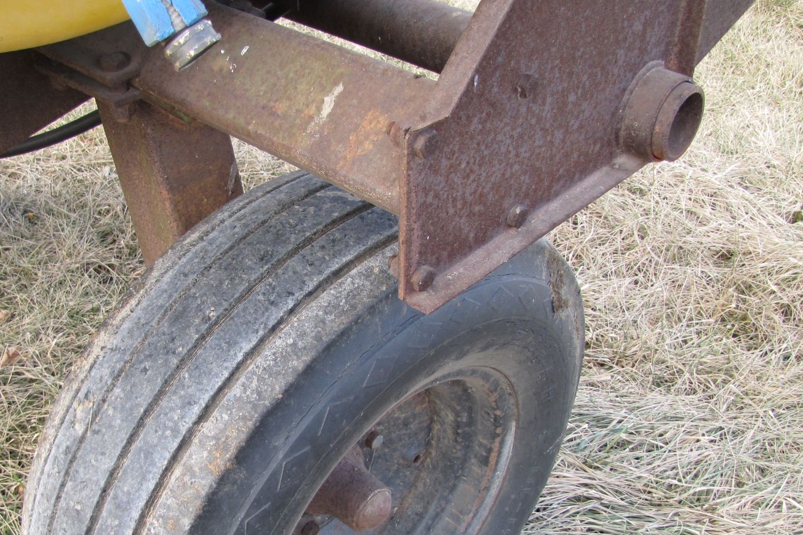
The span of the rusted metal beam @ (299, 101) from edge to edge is 4.5 inches.
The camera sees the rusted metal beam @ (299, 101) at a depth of 44.8 inches.
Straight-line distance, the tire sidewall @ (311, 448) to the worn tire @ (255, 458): 2.5 inches.
